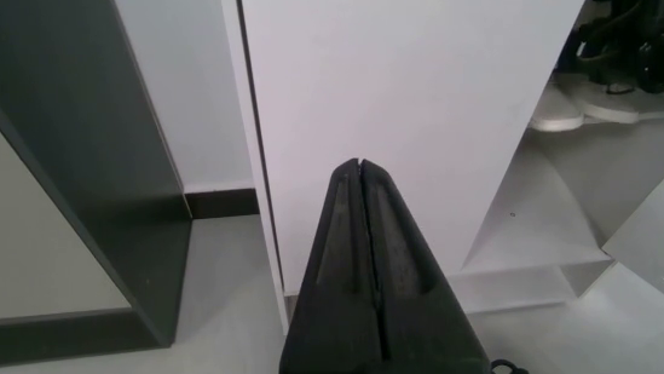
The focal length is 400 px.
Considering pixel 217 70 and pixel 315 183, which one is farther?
pixel 217 70

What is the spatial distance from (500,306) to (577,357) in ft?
0.463

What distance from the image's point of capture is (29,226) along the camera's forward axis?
0.395 m

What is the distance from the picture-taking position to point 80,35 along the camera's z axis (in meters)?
0.427

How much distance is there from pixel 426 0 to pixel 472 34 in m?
0.049

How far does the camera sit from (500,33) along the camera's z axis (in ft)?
1.000

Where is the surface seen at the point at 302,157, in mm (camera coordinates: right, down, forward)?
(-28, -27, 372)

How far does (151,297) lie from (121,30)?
1.231ft

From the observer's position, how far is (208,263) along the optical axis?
2.438 feet

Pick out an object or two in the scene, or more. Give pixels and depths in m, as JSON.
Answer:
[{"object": "dark panel", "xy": [75, 149], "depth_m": 0.402}]

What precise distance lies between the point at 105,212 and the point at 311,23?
0.341 m

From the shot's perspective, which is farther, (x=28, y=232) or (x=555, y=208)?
(x=555, y=208)

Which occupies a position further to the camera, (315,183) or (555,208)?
(555,208)

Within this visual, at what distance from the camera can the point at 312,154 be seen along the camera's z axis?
14.62 inches

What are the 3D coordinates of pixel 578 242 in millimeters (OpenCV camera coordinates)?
(385, 87, 615)

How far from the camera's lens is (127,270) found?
1.640ft

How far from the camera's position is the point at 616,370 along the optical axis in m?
0.632

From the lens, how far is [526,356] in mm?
645
